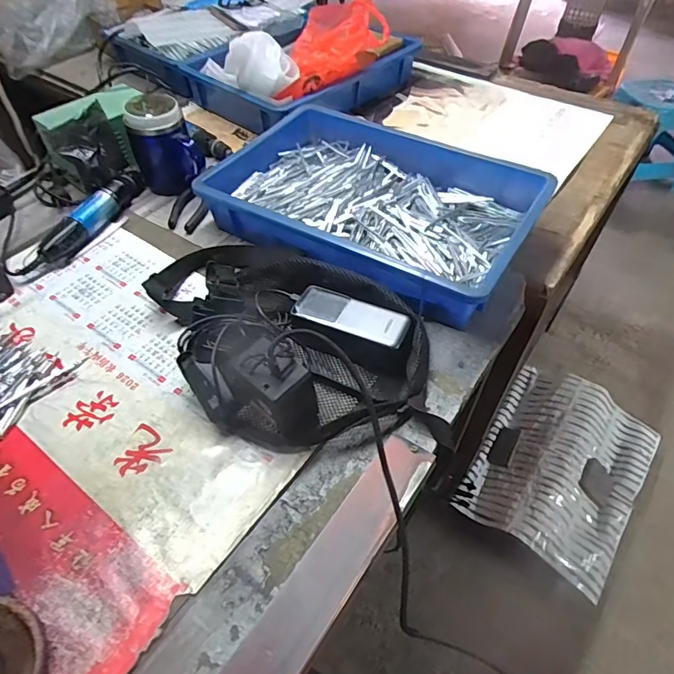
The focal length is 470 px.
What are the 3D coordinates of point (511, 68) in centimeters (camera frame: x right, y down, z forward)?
(55.8, -85.8, 151.4)

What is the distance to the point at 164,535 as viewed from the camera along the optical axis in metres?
0.42

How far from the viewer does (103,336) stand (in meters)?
0.56

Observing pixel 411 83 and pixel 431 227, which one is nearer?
pixel 431 227

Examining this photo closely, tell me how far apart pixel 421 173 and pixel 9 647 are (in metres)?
0.73

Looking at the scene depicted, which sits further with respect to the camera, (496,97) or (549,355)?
(549,355)

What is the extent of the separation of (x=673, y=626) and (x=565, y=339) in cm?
69.2

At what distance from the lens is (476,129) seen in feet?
2.96

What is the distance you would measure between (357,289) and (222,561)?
31.2 centimetres

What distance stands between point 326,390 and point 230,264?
0.632ft

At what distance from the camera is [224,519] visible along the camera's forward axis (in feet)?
1.41

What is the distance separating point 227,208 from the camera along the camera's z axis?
656mm

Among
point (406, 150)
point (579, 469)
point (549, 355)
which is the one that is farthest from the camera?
point (549, 355)

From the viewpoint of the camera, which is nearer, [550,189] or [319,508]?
[319,508]

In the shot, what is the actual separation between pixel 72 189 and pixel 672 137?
1908mm

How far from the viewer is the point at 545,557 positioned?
0.91m

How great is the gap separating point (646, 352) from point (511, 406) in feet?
1.57

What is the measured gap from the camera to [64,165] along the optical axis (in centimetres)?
74.3

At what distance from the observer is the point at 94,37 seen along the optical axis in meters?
1.14

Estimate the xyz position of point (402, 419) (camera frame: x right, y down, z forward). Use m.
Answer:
(0.068, 0.086, 0.497)

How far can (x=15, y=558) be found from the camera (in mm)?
404

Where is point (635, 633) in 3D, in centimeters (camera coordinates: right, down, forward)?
(56.2, 56.0, 89.5)

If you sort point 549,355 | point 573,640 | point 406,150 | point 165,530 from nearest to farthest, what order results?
point 165,530 → point 406,150 → point 573,640 → point 549,355
